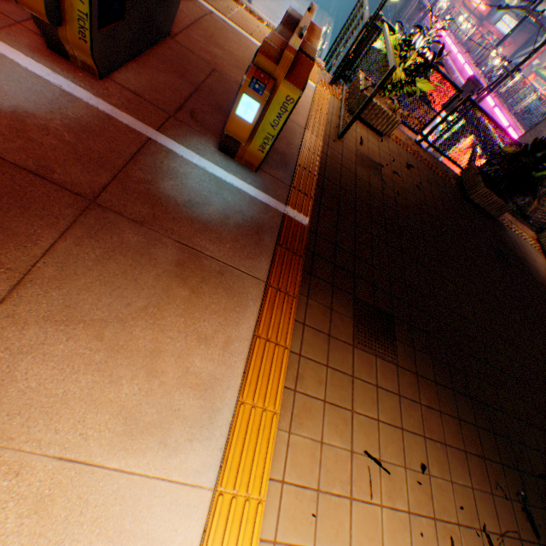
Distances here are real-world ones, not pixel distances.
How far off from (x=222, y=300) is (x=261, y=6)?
33847 mm

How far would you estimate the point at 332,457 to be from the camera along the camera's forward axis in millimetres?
2047

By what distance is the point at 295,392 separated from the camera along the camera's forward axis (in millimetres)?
2148

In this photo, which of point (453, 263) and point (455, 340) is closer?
point (455, 340)

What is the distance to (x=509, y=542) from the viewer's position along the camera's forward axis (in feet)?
8.08

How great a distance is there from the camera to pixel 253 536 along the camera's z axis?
1587 mm

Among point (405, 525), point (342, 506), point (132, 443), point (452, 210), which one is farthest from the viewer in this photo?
point (452, 210)

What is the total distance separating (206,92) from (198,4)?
8.15 ft

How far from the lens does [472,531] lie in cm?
233

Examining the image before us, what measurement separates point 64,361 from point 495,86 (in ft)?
61.8

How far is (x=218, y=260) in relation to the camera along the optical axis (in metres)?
2.38

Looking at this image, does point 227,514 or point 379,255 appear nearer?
point 227,514

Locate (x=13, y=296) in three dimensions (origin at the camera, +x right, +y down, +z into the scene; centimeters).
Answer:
(-151, 14, 159)

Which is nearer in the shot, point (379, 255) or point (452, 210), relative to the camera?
point (379, 255)

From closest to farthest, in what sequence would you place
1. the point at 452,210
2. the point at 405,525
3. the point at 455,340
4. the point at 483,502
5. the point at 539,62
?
the point at 405,525 < the point at 483,502 < the point at 455,340 < the point at 452,210 < the point at 539,62

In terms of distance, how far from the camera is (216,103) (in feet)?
11.4

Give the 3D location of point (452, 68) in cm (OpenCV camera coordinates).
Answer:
(1262, -1436, 1919)

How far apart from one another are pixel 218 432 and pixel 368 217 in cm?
336

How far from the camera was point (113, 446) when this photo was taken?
1490 mm

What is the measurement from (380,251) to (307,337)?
1.90m

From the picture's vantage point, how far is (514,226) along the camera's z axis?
752cm

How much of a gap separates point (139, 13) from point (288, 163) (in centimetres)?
214

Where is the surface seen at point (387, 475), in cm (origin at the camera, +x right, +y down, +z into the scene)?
(92, 163, 220)
